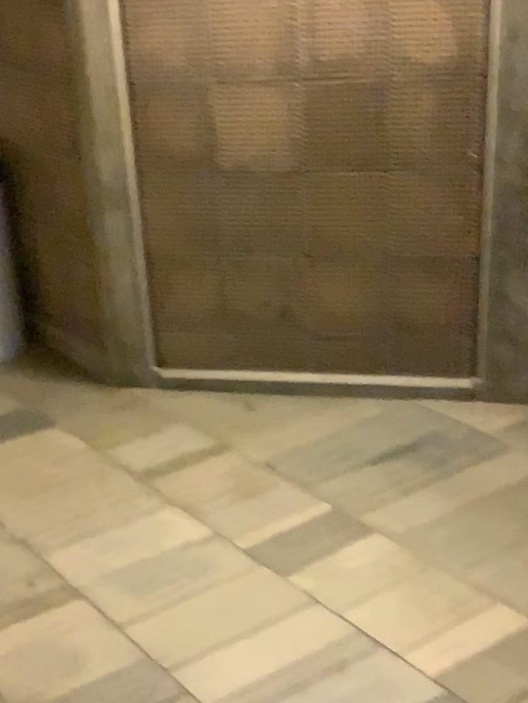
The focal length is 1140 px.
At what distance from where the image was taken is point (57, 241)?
3.79m

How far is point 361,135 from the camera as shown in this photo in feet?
10.8

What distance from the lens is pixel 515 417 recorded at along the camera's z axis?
3319 millimetres

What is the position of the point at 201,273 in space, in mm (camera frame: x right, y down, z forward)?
(-194, -241, 3558)

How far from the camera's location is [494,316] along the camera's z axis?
338cm

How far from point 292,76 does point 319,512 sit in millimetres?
1241

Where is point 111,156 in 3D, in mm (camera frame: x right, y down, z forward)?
(-456, -579, 3438)

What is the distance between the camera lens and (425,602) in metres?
2.48

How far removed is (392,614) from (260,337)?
1.34 m

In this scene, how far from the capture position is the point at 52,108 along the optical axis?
11.8 feet

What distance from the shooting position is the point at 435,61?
10.4 feet

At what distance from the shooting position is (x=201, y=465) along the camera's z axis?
10.3 ft

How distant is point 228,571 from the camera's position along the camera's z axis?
8.66ft

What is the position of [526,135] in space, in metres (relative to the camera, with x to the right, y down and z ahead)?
(0.71, -0.59, 3.17)
